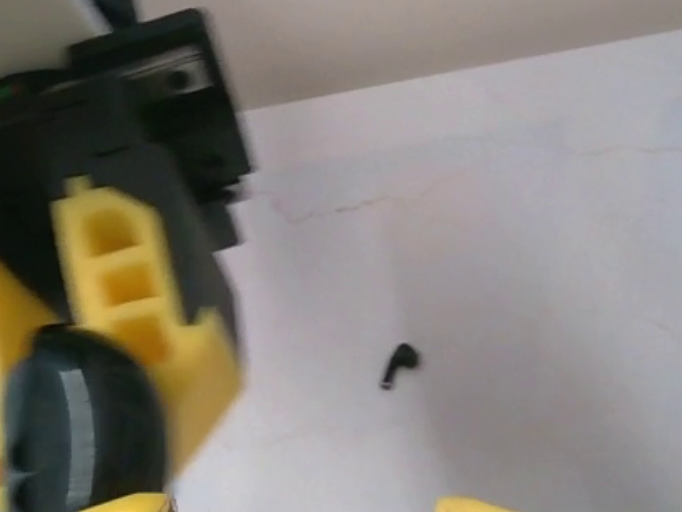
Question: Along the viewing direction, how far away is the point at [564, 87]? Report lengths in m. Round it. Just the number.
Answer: 0.63

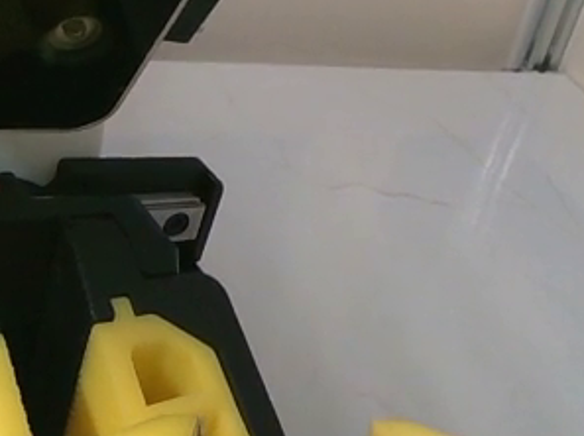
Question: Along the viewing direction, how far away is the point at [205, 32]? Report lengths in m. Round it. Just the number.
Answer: 0.71

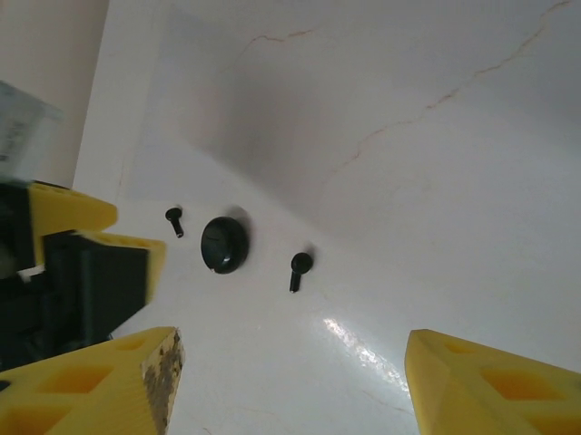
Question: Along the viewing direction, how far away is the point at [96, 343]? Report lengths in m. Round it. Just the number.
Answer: 0.19

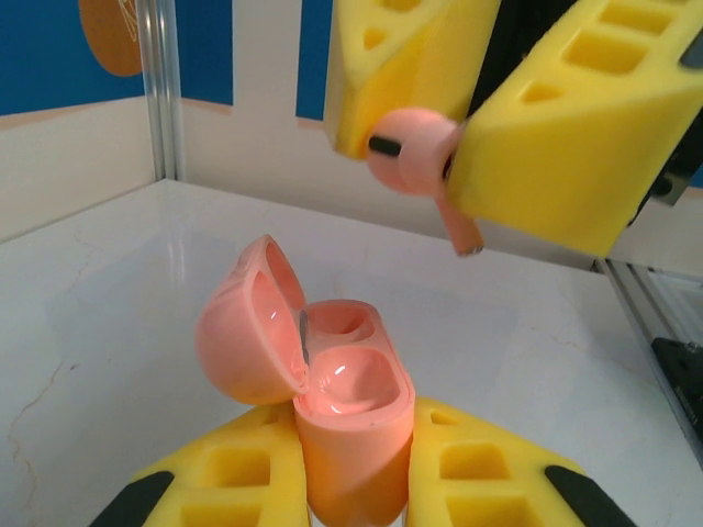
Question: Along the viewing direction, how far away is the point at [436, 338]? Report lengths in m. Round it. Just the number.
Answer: 0.42

